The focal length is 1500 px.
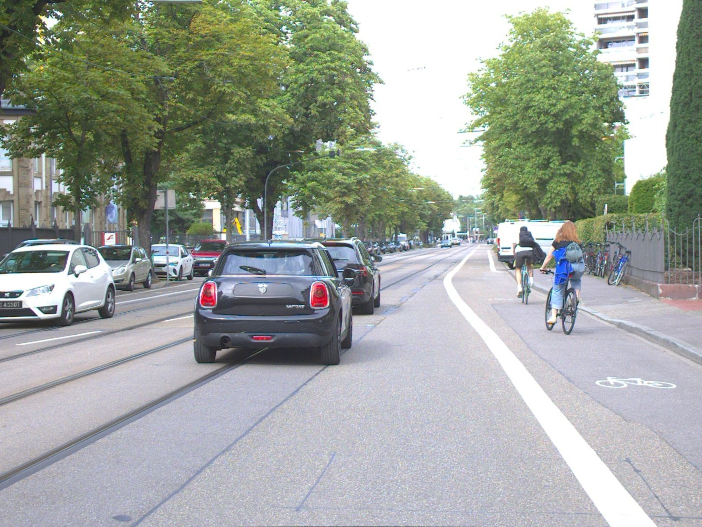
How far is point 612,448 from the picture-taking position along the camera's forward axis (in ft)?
36.1

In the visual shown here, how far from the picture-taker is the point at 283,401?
537 inches

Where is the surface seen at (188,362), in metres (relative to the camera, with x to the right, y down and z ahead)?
(-1.89, 1.15, 17.49)

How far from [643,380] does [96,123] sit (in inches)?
1268

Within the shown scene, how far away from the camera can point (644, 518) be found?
8.34m

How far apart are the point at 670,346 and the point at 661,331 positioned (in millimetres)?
1611

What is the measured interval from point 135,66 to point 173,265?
31.7ft

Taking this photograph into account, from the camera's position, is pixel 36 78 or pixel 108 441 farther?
pixel 36 78

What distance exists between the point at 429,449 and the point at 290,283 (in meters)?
6.07

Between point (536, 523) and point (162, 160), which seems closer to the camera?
point (536, 523)

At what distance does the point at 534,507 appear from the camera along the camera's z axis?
8.55m

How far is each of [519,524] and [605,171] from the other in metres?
73.2

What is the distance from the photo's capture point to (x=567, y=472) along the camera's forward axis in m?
9.82

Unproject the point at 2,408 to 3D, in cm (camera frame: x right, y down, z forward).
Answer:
(-301, 125, 1298)

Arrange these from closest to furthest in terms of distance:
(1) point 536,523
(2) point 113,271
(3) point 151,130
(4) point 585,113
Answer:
(1) point 536,523 < (2) point 113,271 < (3) point 151,130 < (4) point 585,113

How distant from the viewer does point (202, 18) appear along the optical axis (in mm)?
53108

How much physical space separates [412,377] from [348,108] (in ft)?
210

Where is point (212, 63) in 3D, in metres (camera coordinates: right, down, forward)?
(-4.73, -6.80, 51.31)

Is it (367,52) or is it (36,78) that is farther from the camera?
(367,52)

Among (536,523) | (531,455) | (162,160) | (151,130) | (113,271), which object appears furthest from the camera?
(162,160)

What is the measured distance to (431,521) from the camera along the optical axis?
817 centimetres

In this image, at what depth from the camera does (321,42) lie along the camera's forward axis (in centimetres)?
7843

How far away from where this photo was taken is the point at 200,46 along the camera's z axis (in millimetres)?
51720
